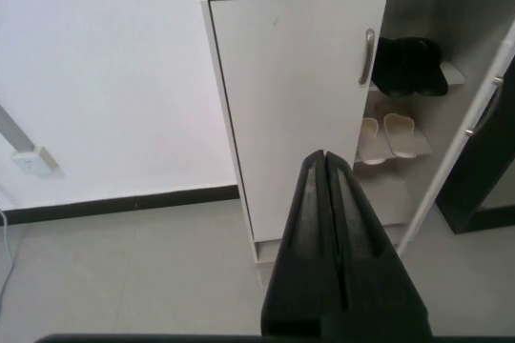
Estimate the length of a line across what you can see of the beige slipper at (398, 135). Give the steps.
True size ≈ 8.5 cm
Endpoints: (386, 136), (413, 135)
Apparent size = √((413 - 386)² + (136 - 135)²) = 27 px
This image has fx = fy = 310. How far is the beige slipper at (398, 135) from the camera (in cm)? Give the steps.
Depth = focal length × true size / apparent size = 310 × 8.5 / 27 = 97.6 cm
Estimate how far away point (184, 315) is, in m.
1.001
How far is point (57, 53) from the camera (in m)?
0.781
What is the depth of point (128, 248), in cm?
114.4
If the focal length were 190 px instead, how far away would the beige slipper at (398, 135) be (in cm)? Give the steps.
Depth = focal length × true size / apparent size = 190 × 8.5 / 27 = 59.8 cm
